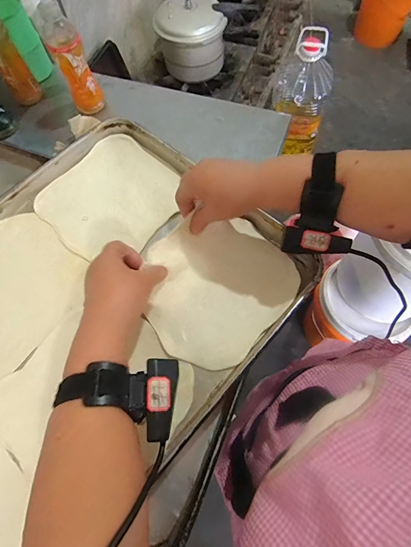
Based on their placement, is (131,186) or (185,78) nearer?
(131,186)

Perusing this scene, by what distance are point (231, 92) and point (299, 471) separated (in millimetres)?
1605

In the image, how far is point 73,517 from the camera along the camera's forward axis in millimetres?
221

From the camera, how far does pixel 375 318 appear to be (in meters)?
0.98

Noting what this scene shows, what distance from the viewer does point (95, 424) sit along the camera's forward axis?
0.25 metres

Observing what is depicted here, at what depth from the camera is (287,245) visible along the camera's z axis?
0.36 meters

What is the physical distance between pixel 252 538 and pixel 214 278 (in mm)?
261

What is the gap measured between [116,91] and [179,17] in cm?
69.6

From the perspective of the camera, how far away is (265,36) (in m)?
1.61

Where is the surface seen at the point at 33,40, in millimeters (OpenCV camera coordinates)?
(-413, -563, 803)

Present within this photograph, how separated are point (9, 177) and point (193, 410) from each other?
19.39 inches

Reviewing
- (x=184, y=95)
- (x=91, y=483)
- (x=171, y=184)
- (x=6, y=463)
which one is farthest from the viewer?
(x=184, y=95)

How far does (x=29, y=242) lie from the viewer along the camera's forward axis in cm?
45.4

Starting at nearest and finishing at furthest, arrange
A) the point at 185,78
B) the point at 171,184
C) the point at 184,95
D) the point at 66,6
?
the point at 171,184, the point at 184,95, the point at 66,6, the point at 185,78

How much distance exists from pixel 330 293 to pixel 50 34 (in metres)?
0.96

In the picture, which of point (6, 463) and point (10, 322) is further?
point (10, 322)

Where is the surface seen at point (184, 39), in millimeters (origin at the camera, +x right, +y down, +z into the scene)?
(-80, -911, 1285)

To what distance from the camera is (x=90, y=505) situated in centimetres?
22.4

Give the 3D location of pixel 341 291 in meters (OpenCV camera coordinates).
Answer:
(0.424, 0.055, 1.014)

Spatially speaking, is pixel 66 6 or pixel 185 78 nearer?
pixel 66 6

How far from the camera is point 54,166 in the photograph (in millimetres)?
493

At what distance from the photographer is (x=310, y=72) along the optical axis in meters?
1.40

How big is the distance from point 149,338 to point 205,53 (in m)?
1.33
